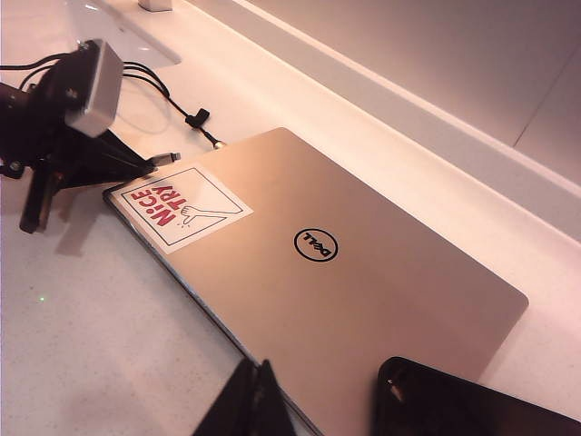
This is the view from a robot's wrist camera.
### you need to point at the black phone at (x=420, y=400) - up or down in your camera picture?
down

### In this image, how far are the gripper's fingertips from the silver Dell laptop at (x=328, y=283) (centimetres)?
24.4 cm

### How far in front of the tool tip does the black phone at (x=420, y=400) sit along the approach axis, ignoring sideways offset (centimetres)?
10.8 cm

